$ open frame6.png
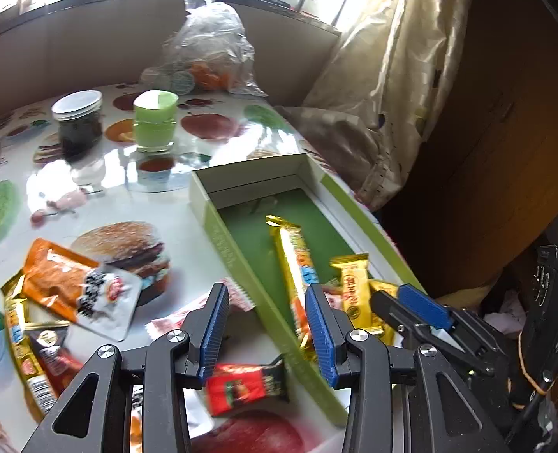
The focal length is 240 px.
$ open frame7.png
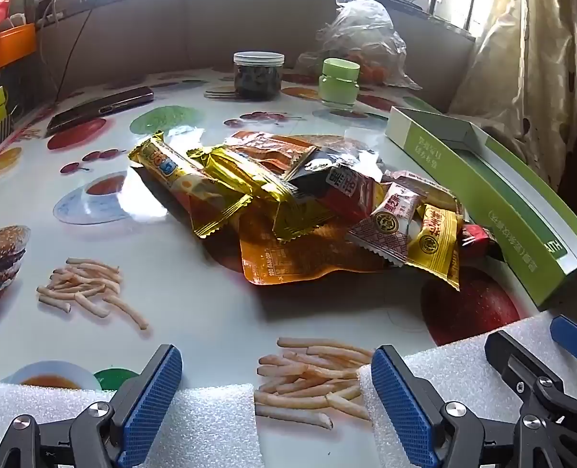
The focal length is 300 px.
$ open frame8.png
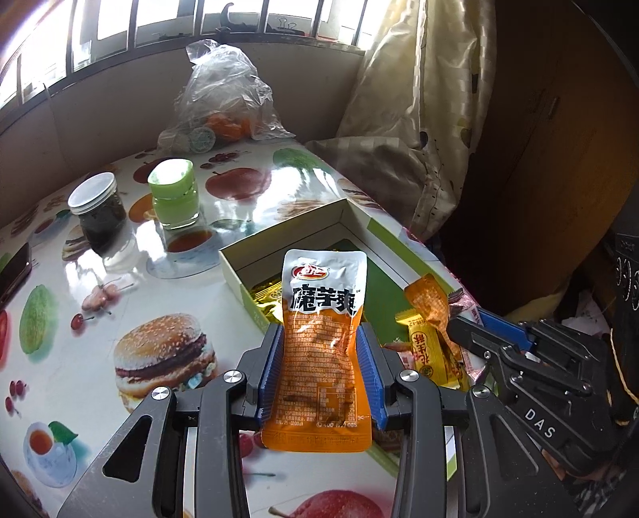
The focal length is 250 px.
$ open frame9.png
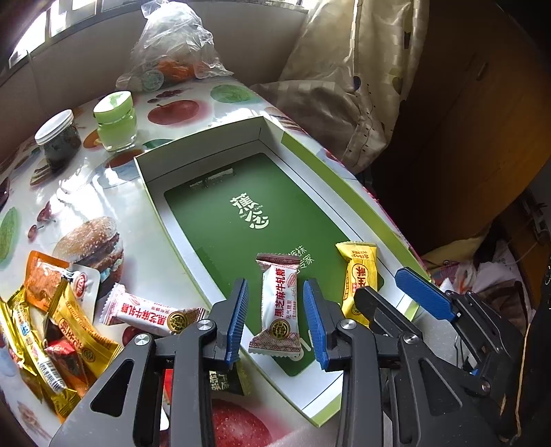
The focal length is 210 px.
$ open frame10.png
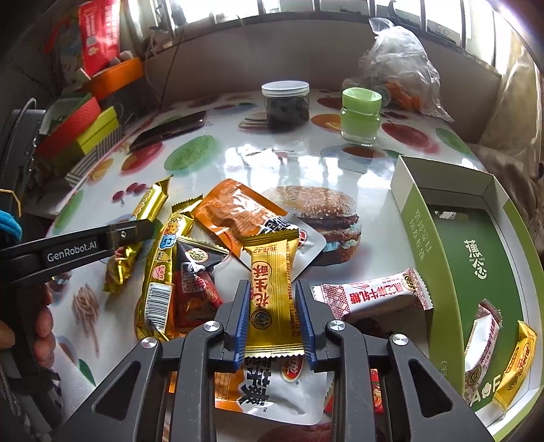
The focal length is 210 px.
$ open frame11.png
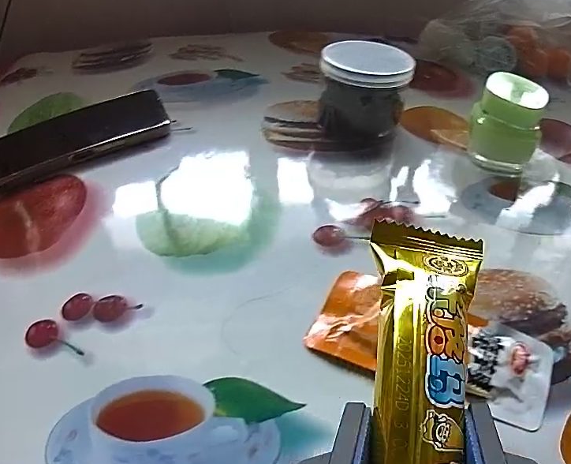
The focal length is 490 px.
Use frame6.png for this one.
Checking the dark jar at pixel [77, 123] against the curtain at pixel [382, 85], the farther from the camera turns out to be the curtain.
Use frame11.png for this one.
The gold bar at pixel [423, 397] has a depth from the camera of 10 cm.
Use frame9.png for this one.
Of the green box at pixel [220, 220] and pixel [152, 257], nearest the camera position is pixel [152, 257].
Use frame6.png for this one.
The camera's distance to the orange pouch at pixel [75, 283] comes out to 13 cm.
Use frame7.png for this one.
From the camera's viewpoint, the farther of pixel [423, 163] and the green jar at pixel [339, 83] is the green jar at pixel [339, 83].
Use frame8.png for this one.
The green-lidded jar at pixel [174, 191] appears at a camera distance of 21 cm.
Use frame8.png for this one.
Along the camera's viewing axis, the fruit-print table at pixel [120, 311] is 17 cm out.
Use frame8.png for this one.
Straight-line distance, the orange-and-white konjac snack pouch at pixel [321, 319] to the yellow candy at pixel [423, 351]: 10 cm.
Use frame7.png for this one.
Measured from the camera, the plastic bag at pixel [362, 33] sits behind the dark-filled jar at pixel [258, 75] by 9 cm.
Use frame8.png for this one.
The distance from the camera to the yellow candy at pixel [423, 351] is 17 cm.
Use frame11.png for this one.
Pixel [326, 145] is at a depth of 36 cm.
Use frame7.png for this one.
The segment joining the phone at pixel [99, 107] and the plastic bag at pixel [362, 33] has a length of 46 cm.
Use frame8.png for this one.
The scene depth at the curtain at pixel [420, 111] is 44 cm.
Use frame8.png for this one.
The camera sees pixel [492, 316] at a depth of 14 cm.
